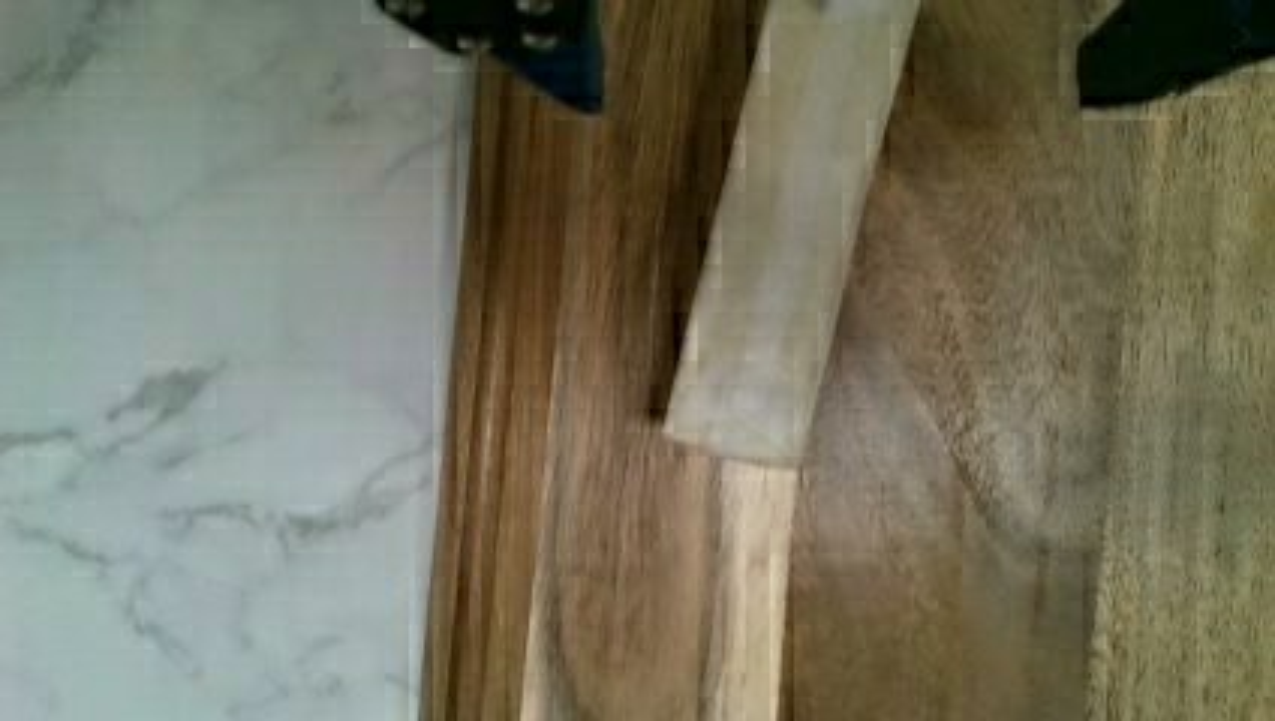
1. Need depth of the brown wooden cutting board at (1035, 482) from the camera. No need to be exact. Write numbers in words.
Twenty-three centimetres.
